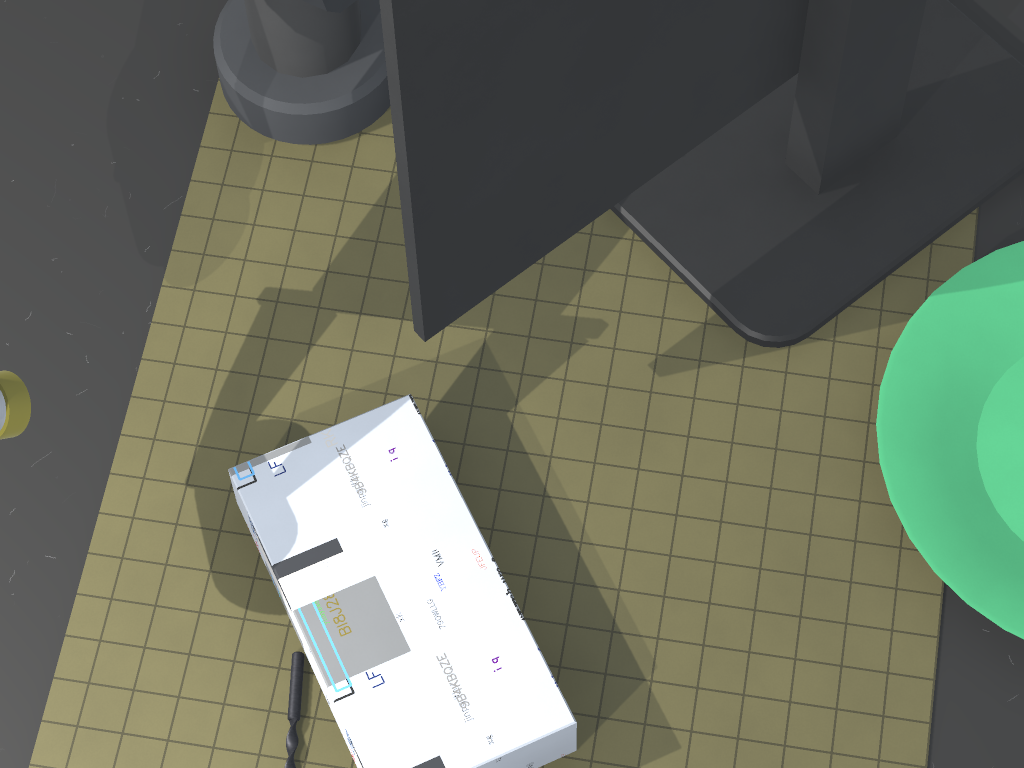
Q: Where along the depth axis is the spot at pixel x=396, y=638, counting from the camera? Report lengths in cm.
A: 108.9 centimeters.
Q: Checking: how far is the box at pixel x=401, y=599 from my camera right now? Report lengths in cm.
A: 109.8 centimeters.
Q: Along the viewing direction, how far away is the spot at pixel x=878, y=191? Report lengths in cm.
A: 123.0 centimeters.
Q: the depth at the spot at pixel x=518, y=451? Report lengths in cm.
A: 117.5 centimeters.
Q: How far from the camera would you say the spot at pixel x=199, y=472 is? Report lengths in cm.
A: 117.2 centimeters.
Q: Estimate the distance from the camera to the spot at pixel x=796, y=145. Report lengths in cm.
A: 121.7 centimeters.
